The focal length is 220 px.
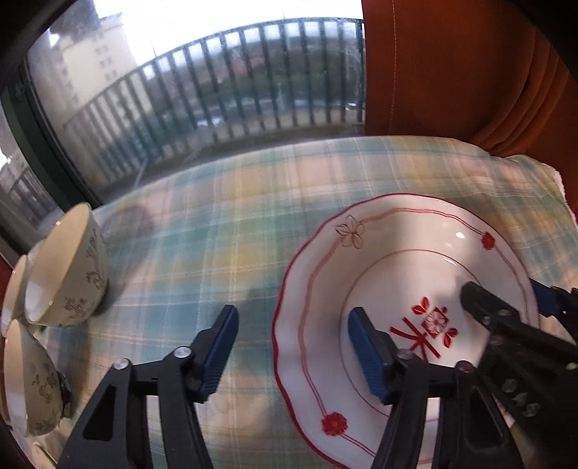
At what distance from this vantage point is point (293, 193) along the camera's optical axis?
191 mm

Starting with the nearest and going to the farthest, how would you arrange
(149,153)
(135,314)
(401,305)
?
(401,305)
(135,314)
(149,153)

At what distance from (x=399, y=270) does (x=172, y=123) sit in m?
0.445

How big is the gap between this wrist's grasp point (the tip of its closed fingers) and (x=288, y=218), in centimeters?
7.8

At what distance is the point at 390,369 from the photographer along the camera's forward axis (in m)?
0.069

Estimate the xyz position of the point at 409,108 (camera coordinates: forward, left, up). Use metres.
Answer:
(0.201, -0.144, 0.176)

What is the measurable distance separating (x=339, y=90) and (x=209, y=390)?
0.416 meters

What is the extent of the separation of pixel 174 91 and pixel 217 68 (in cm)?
9.2

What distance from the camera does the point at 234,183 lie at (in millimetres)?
203

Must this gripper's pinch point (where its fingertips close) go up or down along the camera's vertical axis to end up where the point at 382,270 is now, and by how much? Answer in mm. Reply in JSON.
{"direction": "up", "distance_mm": 23}

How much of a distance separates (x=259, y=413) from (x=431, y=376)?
95 millimetres

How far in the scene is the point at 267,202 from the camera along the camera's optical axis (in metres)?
0.189

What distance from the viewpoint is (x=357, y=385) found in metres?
0.102

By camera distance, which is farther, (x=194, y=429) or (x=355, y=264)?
(x=355, y=264)

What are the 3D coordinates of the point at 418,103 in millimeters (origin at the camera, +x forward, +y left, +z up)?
(191, -153, 179)

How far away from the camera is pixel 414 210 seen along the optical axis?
0.133 meters

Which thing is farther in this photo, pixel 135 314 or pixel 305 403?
pixel 135 314

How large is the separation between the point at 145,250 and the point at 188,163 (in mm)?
298

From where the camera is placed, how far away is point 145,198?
21.9cm

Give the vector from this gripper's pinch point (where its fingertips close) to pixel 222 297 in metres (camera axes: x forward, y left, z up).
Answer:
(0.017, 0.048, 0.003)

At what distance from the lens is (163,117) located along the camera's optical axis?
1.034ft

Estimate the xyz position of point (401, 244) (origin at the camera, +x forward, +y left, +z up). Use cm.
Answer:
(13.6, -7.4, 0.5)

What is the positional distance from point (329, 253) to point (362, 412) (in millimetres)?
91

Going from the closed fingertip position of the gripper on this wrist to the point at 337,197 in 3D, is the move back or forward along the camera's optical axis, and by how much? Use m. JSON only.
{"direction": "forward", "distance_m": 0.054}

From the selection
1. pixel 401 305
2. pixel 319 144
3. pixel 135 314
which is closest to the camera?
pixel 401 305

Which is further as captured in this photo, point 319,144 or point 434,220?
point 319,144

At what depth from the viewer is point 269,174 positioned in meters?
0.202
